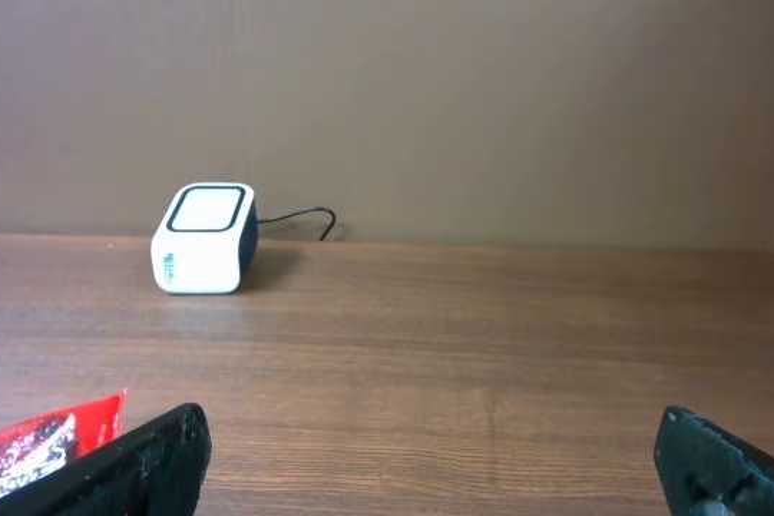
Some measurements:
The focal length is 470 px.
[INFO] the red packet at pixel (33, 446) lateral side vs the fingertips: Left
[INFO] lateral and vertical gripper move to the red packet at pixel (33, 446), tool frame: 226 mm left, then 135 mm down
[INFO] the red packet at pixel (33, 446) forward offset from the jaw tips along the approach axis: 119 mm
